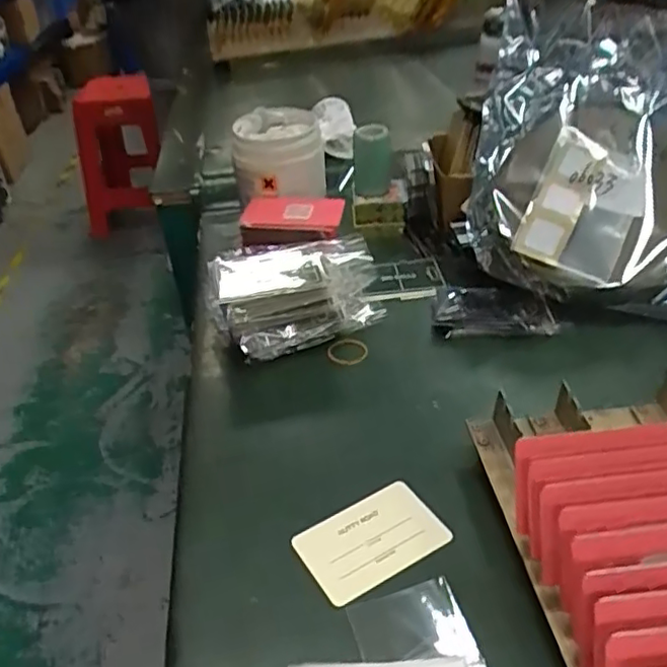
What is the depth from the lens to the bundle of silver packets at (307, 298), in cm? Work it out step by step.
Opposite edges: (210, 310), (376, 271)
Actual size across the line of sight ≈ 14.6 cm
Size in pixels = √((376 − 210)² + (310 − 271)²) = 171 px
Focal length ≈ 630 px
Depth = focal length × actual size ÷ size in pixels = 630 × 14.6 ÷ 171 = 53.8 cm
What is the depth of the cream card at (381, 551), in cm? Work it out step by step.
Opposite edges: (311, 575), (427, 506)
Actual size across the line of sight ≈ 8.2 cm
Size in pixels = √((427 − 311)² + (575 − 506)²) = 135 px
Depth = focal length × actual size ÷ size in pixels = 630 × 8.2 ÷ 135 = 38.3 cm
